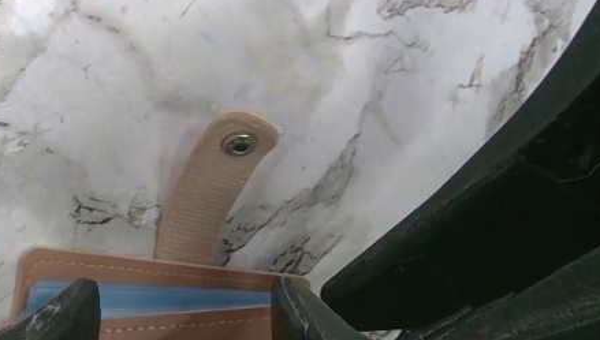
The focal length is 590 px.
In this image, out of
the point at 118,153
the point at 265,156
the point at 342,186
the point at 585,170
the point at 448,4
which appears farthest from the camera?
the point at 448,4

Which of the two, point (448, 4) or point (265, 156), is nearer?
point (265, 156)

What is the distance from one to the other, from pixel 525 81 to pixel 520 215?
20.0cm

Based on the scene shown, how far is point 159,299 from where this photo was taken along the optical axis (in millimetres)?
167

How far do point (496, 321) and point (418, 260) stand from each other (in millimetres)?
40

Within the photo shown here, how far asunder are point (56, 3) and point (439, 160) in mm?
178

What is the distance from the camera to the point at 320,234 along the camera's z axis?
0.225 m

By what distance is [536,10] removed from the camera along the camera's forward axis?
0.337 m

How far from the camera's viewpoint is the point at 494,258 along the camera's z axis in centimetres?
15.1

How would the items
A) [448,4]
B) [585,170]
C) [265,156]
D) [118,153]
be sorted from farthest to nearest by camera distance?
[448,4] > [265,156] > [118,153] > [585,170]

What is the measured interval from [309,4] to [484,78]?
0.376 ft

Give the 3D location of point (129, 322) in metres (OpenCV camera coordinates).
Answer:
(-0.045, 0.041, 0.150)

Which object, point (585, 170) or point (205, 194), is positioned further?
point (205, 194)

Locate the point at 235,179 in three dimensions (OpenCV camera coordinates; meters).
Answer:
(-0.022, 0.003, 0.196)

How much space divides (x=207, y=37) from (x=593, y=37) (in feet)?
0.358

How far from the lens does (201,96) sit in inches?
7.57

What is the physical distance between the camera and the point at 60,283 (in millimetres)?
155

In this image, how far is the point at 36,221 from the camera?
0.153 meters

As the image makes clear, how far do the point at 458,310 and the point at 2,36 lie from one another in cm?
13.9

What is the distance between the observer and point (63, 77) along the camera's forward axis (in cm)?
16.1

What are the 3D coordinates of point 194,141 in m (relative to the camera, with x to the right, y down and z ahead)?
(-0.034, -0.009, 0.190)

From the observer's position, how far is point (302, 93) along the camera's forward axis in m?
0.222

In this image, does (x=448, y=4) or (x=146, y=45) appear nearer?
(x=146, y=45)
